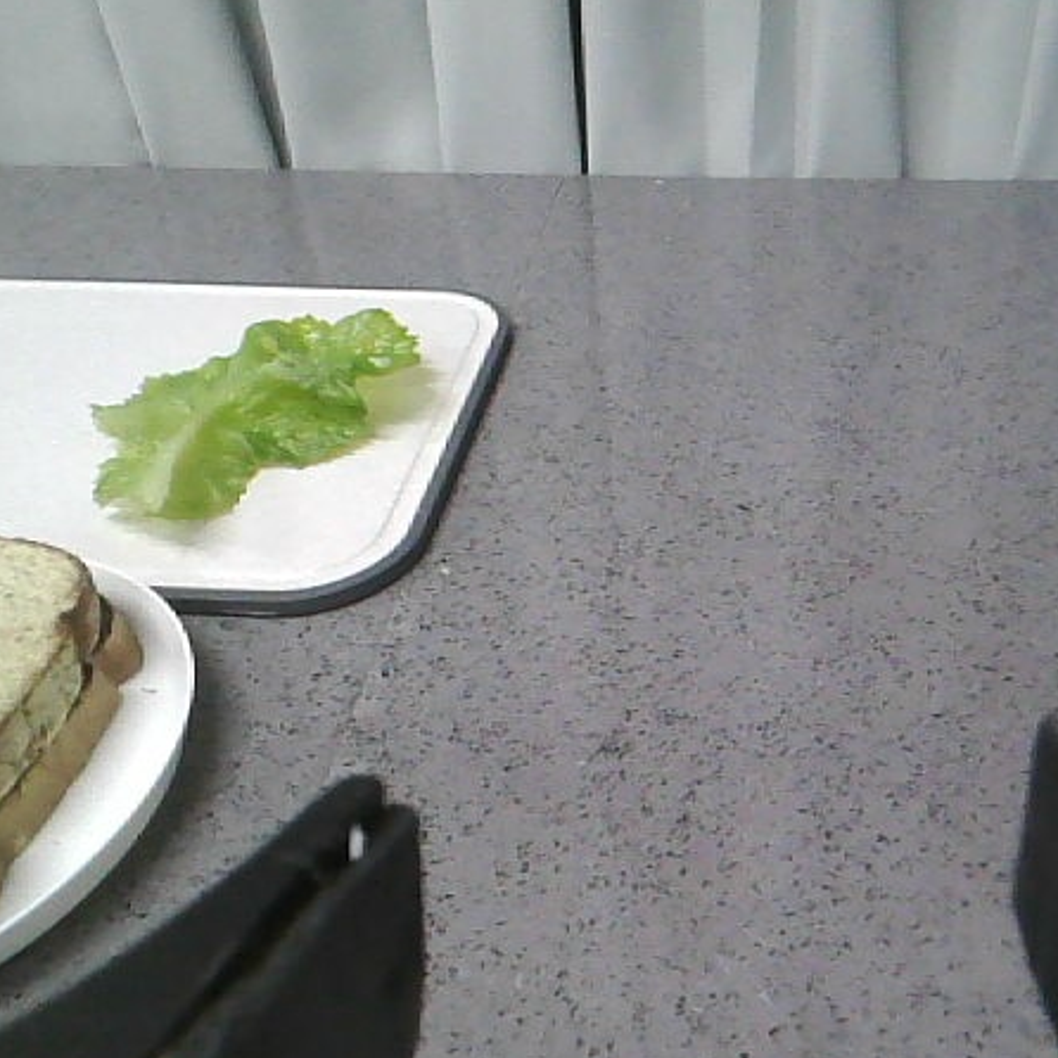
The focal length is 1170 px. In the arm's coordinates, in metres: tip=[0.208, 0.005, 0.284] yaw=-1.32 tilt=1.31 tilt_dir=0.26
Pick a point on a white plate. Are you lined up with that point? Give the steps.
White plate: pixel (105, 812)
Where the gripper would land, going straight down: below the image
Offset right in the image ~ -0.178 m
Offset up in the image ~ 0.150 m
Image right, in the arm's axes = (cos(yaw), sin(yaw)) = (cos(-1.32), sin(-1.32)) = (0.248, -0.969)
Image up, in the arm's axes = (-sin(yaw), cos(yaw)) = (0.969, 0.248)
Move = offset right * image right + offset up * image up = -0.178 * (0.248, -0.969) + 0.150 * (0.969, 0.248) = (0.101, 0.210) m
New position = tip + move = (0.208, 0.005) + (0.101, 0.210) = (0.309, 0.215) m
Distance to move = sqrt(0.101**2 + 0.210**2) = 0.233 m
Lined up (within 0.02 m)? 0.233 >= 0.02, so no
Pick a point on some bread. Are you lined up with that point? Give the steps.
Bread: pixel (36, 651)
Where the gripper would land, going straight down: below the image
Offset right in the image ~ -0.198 m
Offset up in the image ~ 0.179 m
Image right, in the arm's axes = (cos(yaw), sin(yaw)) = (cos(-1.32), sin(-1.32)) = (0.248, -0.969)
Image up, in the arm's axes = (-sin(yaw), cos(yaw)) = (0.969, 0.248)
Move = offset right * image right + offset up * image up = -0.198 * (0.248, -0.969) + 0.179 * (0.969, 0.248) = (0.124, 0.236) m
New position = tip + move = (0.208, 0.005) + (0.124, 0.236) = (0.332, 0.241) m
Distance to move = sqrt(0.124**2 + 0.236**2) = 0.267 m
Lined up (within 0.02 m)? 0.267 >= 0.02, so no
